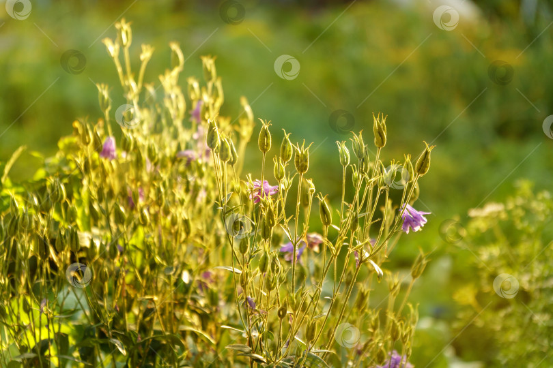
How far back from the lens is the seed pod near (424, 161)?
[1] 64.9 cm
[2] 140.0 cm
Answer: 1
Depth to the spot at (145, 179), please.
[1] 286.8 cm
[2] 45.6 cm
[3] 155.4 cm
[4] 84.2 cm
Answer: 4
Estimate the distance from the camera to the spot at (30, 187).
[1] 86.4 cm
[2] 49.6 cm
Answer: 1
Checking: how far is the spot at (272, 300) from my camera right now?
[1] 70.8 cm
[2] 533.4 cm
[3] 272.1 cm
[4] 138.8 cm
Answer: 1
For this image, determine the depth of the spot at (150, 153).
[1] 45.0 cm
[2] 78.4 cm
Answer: 2
